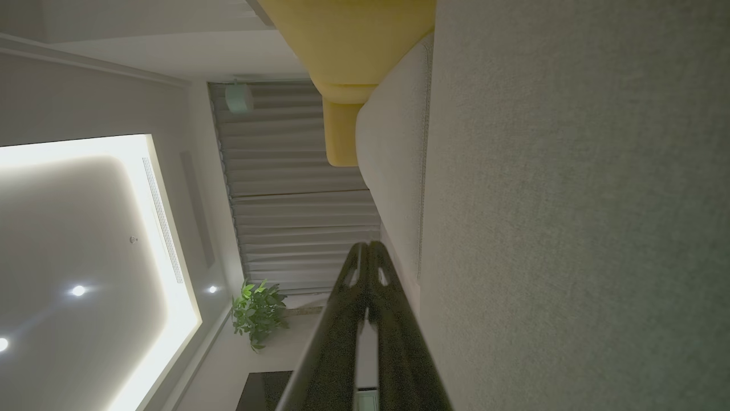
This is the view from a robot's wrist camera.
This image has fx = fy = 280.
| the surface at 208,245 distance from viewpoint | 3.692 m |
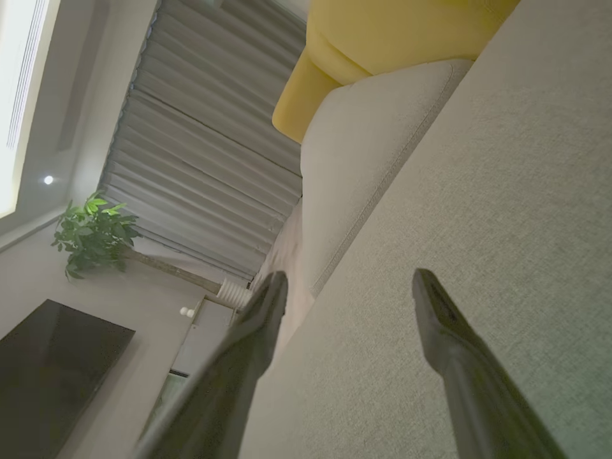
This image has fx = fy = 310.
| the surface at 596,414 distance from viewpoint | 0.102 m |
